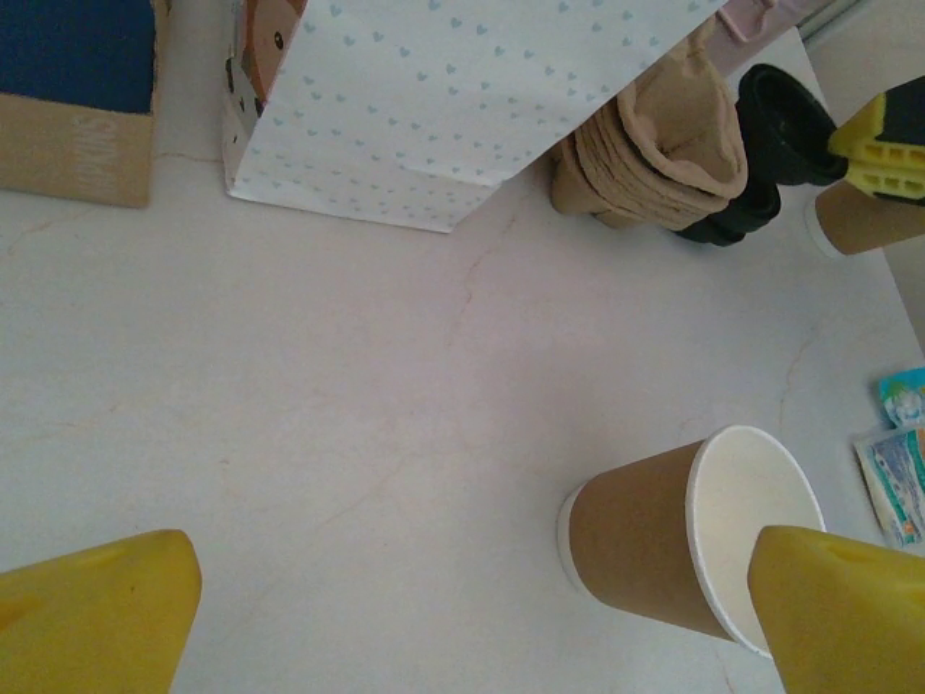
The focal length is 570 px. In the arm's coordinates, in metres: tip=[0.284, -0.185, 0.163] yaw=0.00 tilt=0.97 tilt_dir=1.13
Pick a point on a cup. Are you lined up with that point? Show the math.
Cup: pixel (651, 542)
Where the gripper would land, going straight down: (261, 571)
Offset right in the image ≈ 0.133 m
Offset up in the image ≈ 0.010 m
Image right, in the arm's axes = (cos(yaw), sin(yaw)) = (cos(0.00), sin(0.00)) = (1.000, 0.000)
Image up, in the arm's axes = (-sin(yaw), cos(yaw)) = (0.000, 1.000)
Move = offset right × image right + offset up × image up = 0.133 × (1.000, 0.000) + 0.010 × (0.000, 1.000) = (0.133, 0.010) m
Goal = tip + move = (0.284, -0.185) + (0.133, 0.010) = (0.417, -0.175) m
Distance to move = √(0.133² + 0.010²) = 0.133 m
Lined up (within 0.02 m)? 0.133 ≥ 0.02, so no
